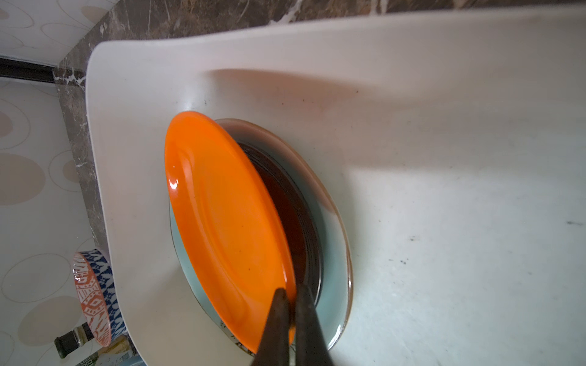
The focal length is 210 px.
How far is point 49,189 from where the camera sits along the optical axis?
0.500 meters

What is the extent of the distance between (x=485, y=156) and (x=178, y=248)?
261 mm

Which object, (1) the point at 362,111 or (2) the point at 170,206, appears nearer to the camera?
(1) the point at 362,111

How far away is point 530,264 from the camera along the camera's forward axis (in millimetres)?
93

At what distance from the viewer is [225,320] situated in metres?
0.161

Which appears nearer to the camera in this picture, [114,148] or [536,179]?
[536,179]

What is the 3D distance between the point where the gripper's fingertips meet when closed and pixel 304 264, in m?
0.041

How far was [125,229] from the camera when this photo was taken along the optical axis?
0.194 m

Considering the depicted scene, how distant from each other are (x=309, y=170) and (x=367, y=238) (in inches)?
2.26

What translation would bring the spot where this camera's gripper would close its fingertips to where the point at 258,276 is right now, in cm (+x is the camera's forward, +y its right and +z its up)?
(4.4, -2.2, -1.0)

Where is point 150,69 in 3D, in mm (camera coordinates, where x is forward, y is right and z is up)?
(157, -109, 80)

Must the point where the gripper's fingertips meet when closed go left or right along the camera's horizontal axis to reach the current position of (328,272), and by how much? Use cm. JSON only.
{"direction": "right", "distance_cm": 2.3}

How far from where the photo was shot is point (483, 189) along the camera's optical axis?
0.319 feet

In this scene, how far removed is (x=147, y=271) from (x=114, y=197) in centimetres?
8.9

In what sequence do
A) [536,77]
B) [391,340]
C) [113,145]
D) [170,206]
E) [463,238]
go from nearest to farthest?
[536,77], [463,238], [391,340], [113,145], [170,206]

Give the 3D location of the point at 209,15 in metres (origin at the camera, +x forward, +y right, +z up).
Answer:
(0.175, -0.071, 0.133)

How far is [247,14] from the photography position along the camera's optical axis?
0.155 metres

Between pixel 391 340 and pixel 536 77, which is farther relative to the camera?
pixel 391 340

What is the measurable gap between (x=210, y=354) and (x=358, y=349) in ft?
0.477

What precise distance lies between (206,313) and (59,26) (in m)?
0.474

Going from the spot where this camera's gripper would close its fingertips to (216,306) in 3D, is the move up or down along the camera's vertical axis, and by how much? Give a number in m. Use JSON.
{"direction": "down", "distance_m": 0.046}

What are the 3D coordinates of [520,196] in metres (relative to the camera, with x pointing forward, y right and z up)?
(0.091, 0.101, -0.006)

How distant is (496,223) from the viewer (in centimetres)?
9.7

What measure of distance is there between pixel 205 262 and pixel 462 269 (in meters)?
0.181

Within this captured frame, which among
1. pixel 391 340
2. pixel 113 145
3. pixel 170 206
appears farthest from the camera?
pixel 170 206

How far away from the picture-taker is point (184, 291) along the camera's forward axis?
0.793 feet

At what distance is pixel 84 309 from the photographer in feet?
0.956
